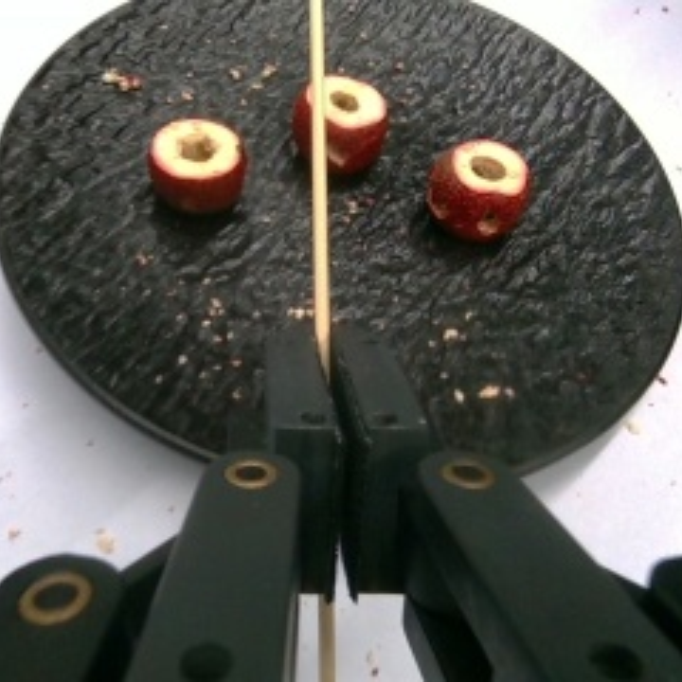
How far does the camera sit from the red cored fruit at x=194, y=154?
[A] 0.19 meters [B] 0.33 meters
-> [A]
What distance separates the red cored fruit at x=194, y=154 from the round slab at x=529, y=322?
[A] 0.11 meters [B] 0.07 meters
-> [A]
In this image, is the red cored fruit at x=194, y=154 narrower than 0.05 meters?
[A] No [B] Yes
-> [B]
